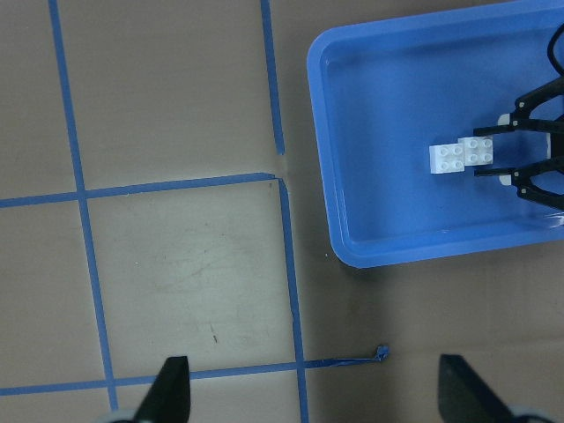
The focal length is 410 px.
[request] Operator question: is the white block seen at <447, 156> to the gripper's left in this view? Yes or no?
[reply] no
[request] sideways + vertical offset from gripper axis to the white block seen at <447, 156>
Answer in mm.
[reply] 169 mm to the right; 87 mm up
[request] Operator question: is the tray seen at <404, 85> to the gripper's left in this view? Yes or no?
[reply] no
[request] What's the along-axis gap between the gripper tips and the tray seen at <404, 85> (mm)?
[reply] 333 mm
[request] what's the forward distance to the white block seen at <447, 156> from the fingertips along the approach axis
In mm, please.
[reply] 315 mm
